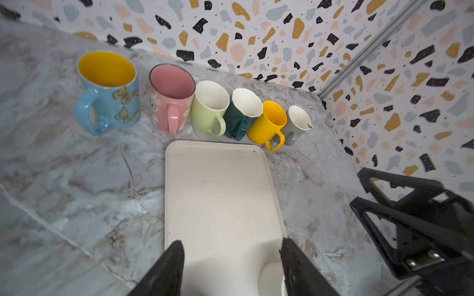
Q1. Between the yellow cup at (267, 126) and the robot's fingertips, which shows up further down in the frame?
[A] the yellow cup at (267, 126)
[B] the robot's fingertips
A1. B

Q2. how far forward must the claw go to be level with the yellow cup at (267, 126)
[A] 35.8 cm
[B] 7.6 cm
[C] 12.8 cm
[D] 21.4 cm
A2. A

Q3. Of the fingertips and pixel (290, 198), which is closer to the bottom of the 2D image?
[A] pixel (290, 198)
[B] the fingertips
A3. B

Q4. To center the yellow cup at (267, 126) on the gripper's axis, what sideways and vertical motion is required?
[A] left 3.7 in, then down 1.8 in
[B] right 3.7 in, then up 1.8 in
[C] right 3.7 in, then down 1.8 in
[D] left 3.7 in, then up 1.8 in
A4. C

